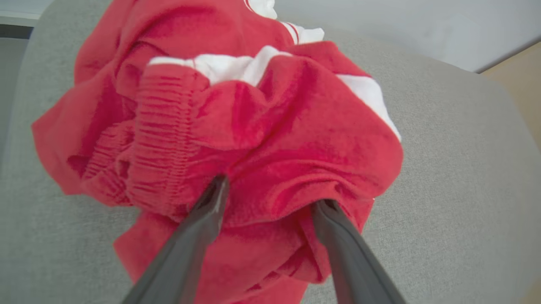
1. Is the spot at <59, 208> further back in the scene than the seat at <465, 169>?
No
